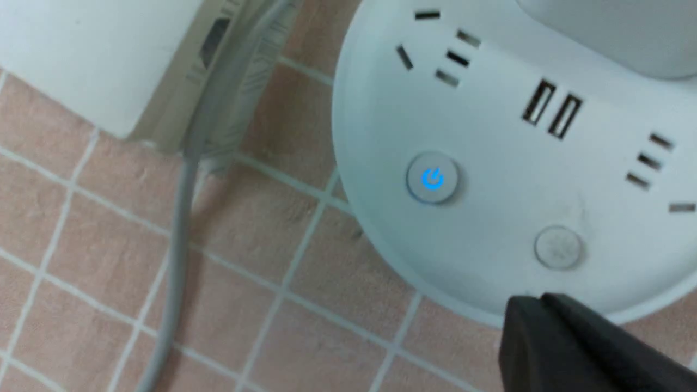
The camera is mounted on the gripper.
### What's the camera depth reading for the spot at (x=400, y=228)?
16.1 centimetres.

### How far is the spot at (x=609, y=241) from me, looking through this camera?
15.4 centimetres.

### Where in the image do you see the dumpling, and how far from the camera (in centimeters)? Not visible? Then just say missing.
missing

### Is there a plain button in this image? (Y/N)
Y.

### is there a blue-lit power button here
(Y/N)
Y.

